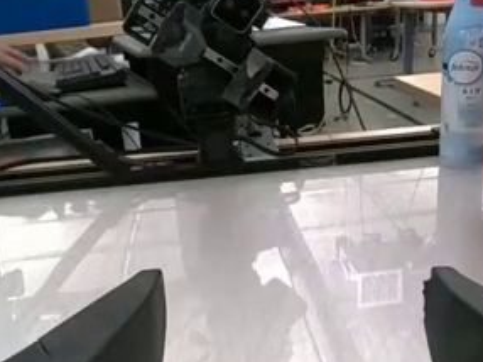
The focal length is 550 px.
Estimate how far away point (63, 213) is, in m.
0.70
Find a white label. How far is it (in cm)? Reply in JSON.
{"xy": [465, 90], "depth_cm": 72.8}
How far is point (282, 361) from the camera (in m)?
0.39
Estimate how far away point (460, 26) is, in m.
0.70
